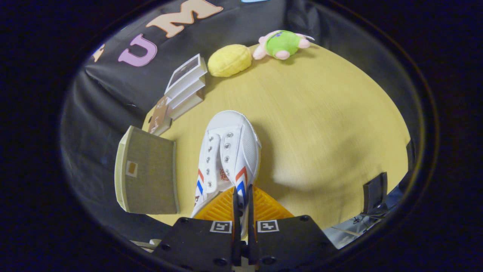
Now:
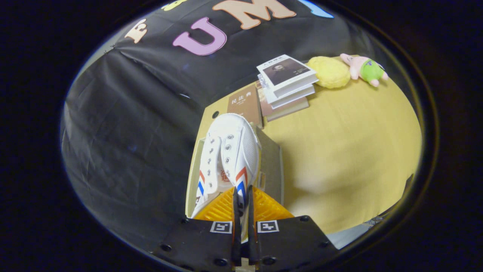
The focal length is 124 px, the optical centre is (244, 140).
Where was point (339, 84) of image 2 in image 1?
[233, 69]
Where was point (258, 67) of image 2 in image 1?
[174, 71]
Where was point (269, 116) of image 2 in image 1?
[172, 116]
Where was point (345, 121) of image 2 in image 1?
[232, 108]
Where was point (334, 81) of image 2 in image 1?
[223, 68]
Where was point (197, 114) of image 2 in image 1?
[140, 120]
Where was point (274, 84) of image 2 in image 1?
[169, 86]
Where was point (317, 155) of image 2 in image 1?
[199, 149]
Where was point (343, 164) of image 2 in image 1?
hidden
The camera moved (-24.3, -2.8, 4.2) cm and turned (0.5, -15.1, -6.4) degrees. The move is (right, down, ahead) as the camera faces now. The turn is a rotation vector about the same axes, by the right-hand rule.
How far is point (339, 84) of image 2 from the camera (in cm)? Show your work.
Match in image 1: (233, 69)
Lens distortion: too large to triangulate
Depth by eye ≈ 28.3 cm
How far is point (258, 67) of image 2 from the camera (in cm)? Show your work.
Match in image 1: (174, 71)
Lens distortion: too large to triangulate
Depth by eye ≈ 49.0 cm
